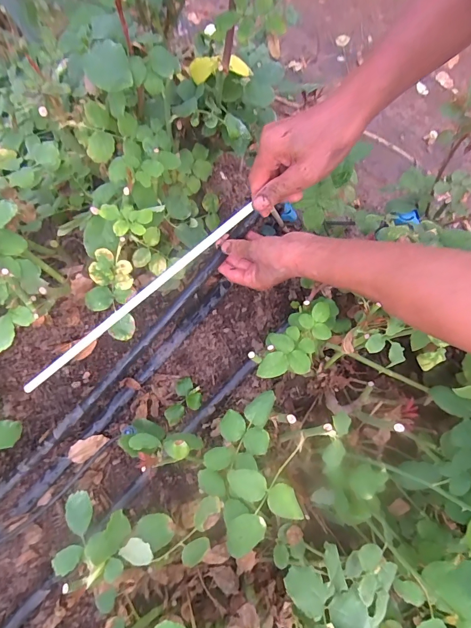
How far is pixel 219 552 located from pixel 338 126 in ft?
1.56

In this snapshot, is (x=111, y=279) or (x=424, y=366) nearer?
(x=424, y=366)

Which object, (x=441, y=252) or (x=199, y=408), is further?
(x=199, y=408)

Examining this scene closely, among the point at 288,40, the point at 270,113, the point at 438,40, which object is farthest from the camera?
the point at 288,40

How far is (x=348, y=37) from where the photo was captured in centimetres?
111.5

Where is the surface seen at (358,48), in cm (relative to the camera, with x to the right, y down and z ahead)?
(35.9, -77.5, 110.9)

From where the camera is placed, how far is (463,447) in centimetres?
40.5

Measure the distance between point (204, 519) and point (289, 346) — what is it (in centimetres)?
19.6

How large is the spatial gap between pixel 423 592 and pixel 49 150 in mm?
633

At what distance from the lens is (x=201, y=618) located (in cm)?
41.7

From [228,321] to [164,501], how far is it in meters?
0.27

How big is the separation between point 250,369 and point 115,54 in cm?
40.3

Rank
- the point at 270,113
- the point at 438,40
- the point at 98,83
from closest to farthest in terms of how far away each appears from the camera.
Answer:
the point at 438,40, the point at 98,83, the point at 270,113

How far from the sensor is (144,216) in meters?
0.40

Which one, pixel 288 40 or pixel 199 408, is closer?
pixel 199 408

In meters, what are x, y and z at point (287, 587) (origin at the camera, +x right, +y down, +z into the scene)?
(0.041, 0.218, 0.302)

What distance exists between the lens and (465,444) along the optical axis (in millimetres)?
404

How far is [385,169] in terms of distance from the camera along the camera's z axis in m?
0.96

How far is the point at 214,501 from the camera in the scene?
395mm

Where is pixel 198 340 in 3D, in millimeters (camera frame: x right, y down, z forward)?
(-57, 41, 583)

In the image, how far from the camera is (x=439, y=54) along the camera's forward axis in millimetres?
328

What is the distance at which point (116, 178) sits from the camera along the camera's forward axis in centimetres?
41.1

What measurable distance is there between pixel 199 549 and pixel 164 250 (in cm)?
36.8
